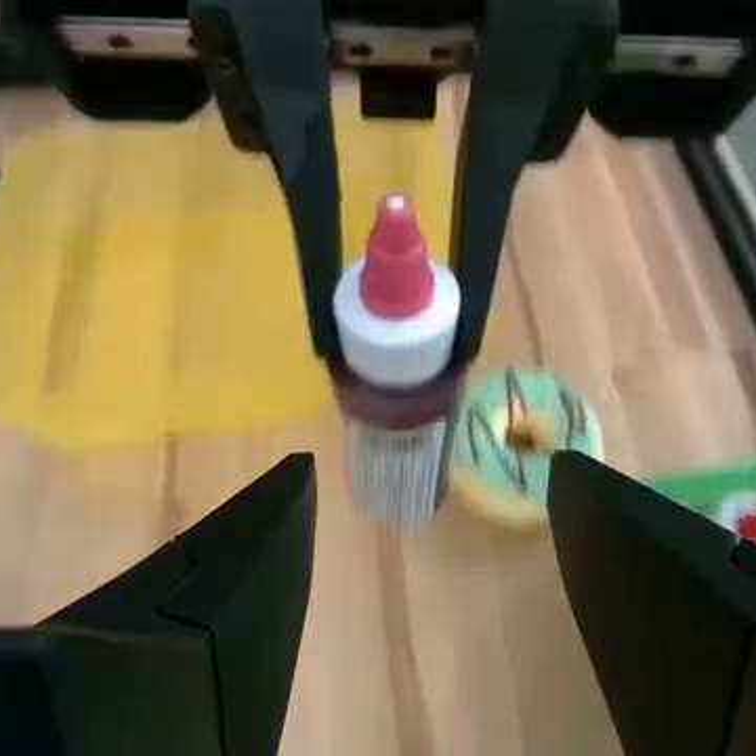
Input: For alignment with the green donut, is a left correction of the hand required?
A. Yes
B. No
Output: B
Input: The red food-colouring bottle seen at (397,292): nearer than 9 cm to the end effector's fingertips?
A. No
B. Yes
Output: B
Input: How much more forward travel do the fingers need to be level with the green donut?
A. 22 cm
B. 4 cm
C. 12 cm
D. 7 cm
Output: A
